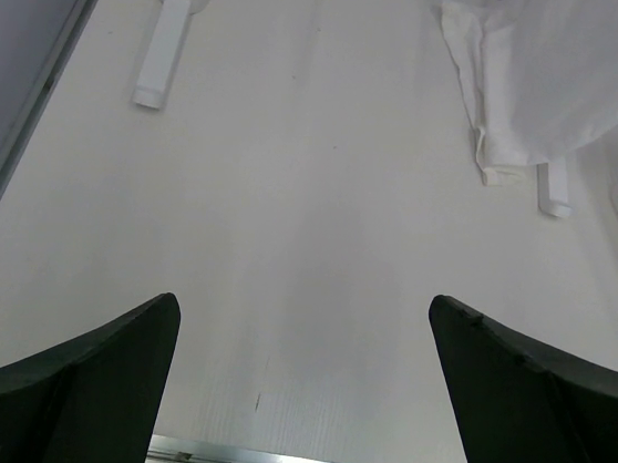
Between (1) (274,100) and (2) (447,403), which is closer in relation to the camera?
(2) (447,403)

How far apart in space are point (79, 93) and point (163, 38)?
11.3 cm

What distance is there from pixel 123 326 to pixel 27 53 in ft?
1.631

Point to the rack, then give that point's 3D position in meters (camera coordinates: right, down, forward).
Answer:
[168,43], at (-0.160, -0.215, 0.501)

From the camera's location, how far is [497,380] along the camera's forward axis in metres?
0.097

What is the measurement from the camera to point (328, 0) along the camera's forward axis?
24.09 inches

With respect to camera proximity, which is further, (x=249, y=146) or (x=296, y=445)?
(x=249, y=146)

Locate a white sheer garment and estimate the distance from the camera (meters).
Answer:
(562, 65), 0.512 meters

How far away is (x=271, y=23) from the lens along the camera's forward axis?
57.3cm

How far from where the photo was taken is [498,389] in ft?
0.317

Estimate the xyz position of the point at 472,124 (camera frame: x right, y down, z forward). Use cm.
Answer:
(22.2, -14.5, 58.7)

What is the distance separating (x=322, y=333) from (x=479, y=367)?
34.0cm

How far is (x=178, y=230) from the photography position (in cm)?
44.4

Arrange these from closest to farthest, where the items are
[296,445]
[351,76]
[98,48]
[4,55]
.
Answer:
1. [296,445]
2. [4,55]
3. [98,48]
4. [351,76]

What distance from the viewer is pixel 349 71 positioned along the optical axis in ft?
1.878

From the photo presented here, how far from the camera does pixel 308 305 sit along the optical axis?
1.465 ft

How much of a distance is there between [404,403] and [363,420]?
0.155 ft

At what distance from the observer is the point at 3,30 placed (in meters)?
0.434

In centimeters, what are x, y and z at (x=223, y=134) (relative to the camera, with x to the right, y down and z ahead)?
(-9.8, -11.0, 49.6)
